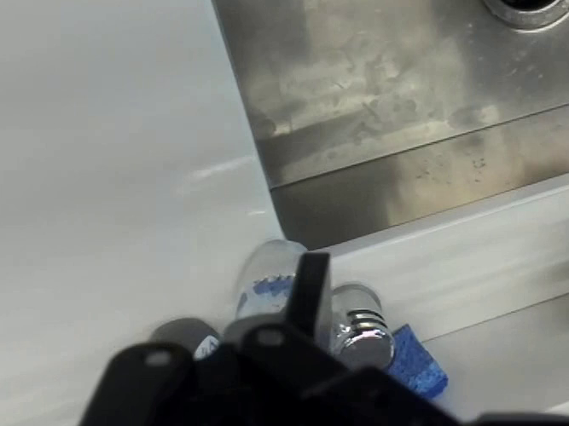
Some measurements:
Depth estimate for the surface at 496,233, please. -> around 43.3 cm
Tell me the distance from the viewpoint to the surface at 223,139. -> around 38.6 cm
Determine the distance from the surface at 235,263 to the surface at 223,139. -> around 8.4 cm
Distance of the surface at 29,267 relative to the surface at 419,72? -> around 34.9 cm
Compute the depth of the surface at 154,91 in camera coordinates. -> around 37.1 cm
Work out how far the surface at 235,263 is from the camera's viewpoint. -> around 41.8 cm
